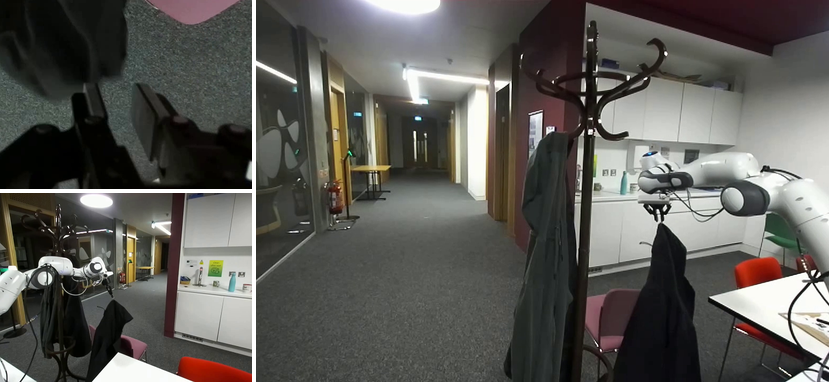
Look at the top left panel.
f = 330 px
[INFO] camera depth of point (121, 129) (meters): 1.96
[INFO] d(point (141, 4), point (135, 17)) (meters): 0.07
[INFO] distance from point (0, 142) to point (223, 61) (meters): 1.41
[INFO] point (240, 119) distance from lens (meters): 1.89
